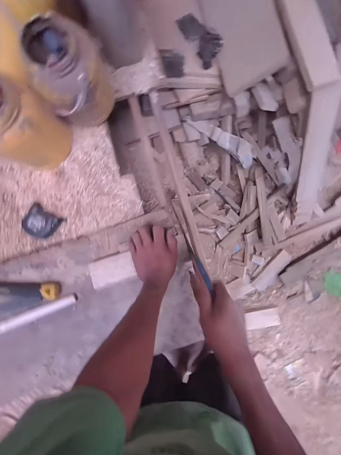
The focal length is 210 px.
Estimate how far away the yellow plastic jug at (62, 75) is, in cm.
50.1
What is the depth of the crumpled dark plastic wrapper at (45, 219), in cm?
57.6
